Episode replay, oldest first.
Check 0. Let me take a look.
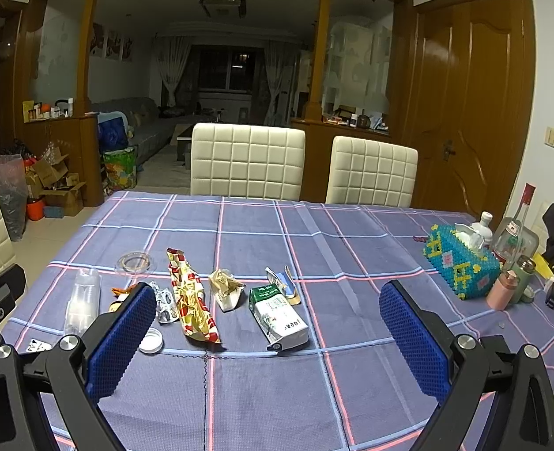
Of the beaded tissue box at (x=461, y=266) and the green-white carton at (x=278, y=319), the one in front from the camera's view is the green-white carton.
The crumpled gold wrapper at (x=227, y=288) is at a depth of 0.422 metres.
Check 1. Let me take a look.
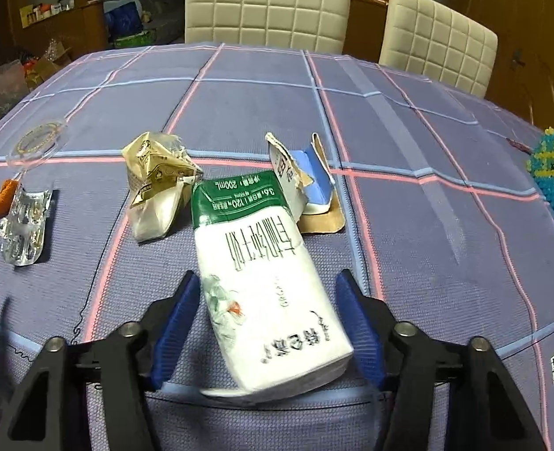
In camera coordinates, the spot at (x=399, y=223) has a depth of 0.186 metres.
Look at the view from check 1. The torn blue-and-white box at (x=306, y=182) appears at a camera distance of 0.161 metres.
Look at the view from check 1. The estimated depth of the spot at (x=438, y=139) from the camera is 0.283 metres.
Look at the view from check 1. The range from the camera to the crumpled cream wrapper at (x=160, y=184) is 0.151 metres.
